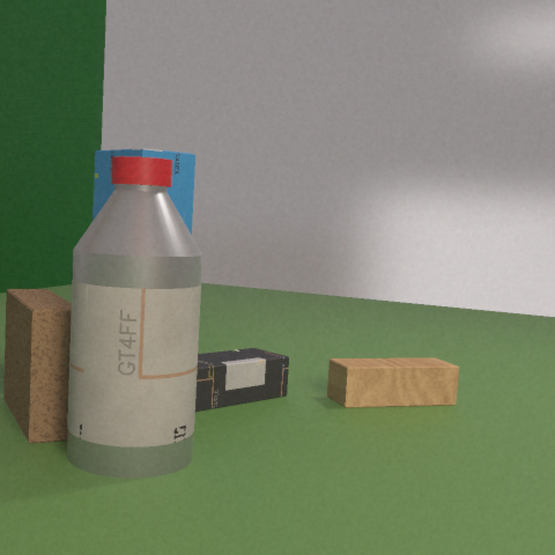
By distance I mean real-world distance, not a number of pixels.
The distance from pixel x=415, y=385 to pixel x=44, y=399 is 10.1 inches.
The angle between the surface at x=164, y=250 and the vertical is 32 deg.
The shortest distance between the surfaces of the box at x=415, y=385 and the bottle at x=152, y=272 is 5.6 inches.
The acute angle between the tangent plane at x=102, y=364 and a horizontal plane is 90 deg.
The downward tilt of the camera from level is 5 deg.
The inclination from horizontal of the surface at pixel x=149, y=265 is 90 deg.
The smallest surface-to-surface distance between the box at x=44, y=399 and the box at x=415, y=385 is 7.3 inches.
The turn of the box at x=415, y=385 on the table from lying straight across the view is 21 deg.
